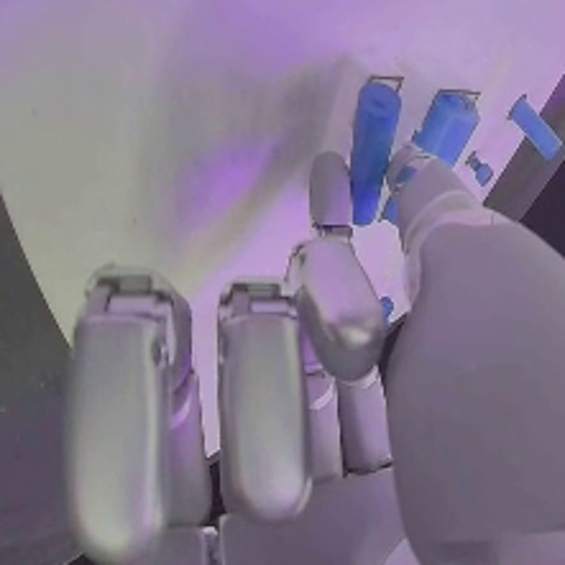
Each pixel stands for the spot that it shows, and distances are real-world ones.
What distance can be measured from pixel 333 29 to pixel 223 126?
4.3cm

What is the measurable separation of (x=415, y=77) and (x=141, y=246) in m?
0.124

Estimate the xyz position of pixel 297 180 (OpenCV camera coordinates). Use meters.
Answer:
(0.006, -0.034, 0.143)

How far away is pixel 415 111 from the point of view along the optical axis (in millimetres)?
147

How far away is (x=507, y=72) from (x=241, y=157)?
172 mm

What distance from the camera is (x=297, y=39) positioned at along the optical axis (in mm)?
97

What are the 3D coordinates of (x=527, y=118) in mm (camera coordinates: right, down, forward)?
(165, -94, 184)

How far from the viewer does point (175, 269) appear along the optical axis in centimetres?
13.8

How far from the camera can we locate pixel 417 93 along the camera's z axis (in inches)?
5.51

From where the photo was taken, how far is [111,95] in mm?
82

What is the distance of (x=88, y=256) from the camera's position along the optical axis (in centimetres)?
11.0

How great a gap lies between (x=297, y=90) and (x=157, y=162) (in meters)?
0.049

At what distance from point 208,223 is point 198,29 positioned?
2.39 inches

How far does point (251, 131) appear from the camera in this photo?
114 mm

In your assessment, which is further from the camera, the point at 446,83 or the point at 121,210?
the point at 446,83

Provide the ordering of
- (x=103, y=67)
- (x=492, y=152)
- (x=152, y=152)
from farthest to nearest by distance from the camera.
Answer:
(x=492, y=152), (x=152, y=152), (x=103, y=67)

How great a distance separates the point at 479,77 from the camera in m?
0.154

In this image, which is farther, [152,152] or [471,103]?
[471,103]

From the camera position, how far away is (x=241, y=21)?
0.086m

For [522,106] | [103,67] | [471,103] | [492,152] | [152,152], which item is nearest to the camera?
[103,67]

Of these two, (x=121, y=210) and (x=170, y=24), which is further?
(x=121, y=210)

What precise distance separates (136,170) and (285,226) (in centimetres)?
7.5

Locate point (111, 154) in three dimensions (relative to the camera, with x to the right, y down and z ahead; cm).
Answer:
(-5.0, -2.7, 9.2)
